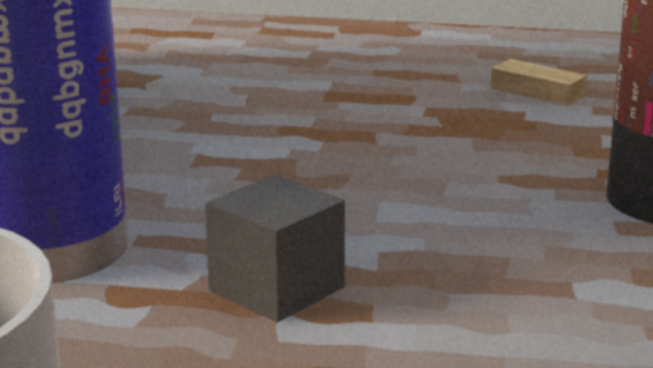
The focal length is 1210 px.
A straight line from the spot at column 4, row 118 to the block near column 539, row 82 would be 32.9 centimeters long.
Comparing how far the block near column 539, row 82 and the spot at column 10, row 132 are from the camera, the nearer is the spot at column 10, row 132.
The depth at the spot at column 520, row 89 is 68.4 centimeters.
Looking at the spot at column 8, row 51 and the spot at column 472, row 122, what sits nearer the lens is the spot at column 8, row 51.
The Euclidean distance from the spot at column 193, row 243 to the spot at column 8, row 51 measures 11.6 centimeters.
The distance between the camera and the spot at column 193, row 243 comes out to 51.0 centimeters.
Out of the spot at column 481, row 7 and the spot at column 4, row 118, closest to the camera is the spot at column 4, row 118.
